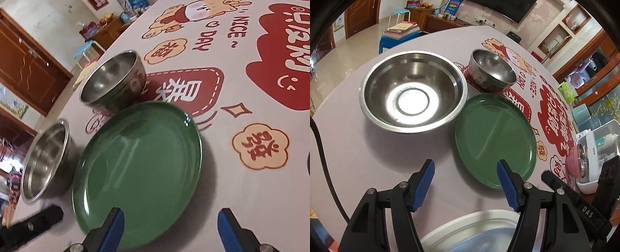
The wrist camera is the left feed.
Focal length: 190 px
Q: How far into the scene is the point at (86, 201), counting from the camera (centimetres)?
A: 21.7 centimetres
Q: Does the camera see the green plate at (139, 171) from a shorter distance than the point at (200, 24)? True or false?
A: true
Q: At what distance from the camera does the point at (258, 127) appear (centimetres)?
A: 17.0 centimetres
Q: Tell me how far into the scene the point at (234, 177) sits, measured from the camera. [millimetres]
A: 154 millimetres
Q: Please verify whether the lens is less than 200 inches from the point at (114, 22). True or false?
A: true
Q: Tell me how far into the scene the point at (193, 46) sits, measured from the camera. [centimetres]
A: 31.7 centimetres
